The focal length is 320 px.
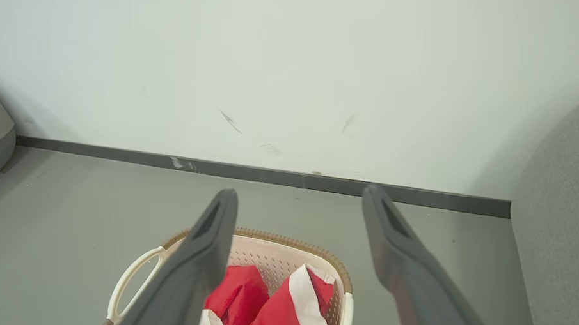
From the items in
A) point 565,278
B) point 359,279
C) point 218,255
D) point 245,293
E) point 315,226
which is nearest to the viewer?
point 218,255

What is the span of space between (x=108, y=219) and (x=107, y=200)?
7.5 cm

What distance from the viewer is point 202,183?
31.81 inches

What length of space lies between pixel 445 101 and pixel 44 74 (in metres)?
0.93

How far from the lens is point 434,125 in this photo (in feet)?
1.75

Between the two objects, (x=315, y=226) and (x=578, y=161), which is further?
(x=315, y=226)

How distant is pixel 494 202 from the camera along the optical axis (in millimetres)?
596

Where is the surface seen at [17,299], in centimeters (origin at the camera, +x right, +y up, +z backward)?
(-54.8, -27.5, -58.8)

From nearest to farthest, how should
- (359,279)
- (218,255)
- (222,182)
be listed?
(218,255), (359,279), (222,182)

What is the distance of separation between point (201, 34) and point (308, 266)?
440mm

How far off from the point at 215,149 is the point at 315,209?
0.920ft

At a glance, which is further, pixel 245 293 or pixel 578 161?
pixel 245 293

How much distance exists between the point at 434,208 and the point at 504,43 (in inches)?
13.50

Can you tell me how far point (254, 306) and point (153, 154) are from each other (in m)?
0.58

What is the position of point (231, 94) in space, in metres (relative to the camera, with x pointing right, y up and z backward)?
(-0.114, 0.136, -0.638)

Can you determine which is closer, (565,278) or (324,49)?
(565,278)

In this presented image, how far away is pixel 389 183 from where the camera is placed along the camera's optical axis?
651 mm

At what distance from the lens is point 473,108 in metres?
0.49

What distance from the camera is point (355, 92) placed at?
21.53 inches

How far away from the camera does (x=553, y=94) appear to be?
442 millimetres

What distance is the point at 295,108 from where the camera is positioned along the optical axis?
608 millimetres

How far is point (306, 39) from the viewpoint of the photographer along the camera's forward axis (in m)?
0.52

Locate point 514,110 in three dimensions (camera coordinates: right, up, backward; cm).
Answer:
(33.4, 7.7, -47.4)
